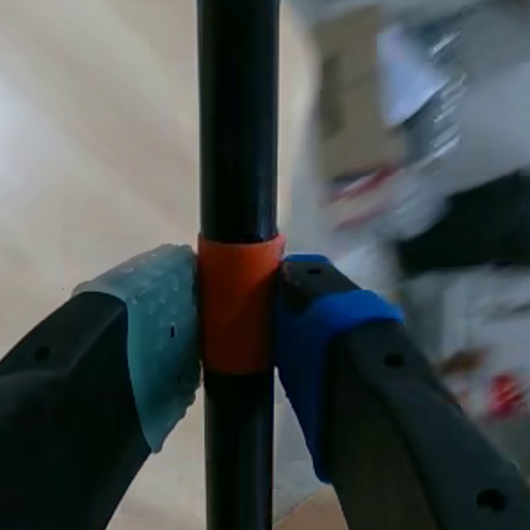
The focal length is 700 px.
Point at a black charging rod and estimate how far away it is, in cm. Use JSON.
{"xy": [235, 48], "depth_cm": 10.0}
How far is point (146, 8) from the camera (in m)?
0.43
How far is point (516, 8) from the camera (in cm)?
213.9
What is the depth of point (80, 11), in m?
0.38
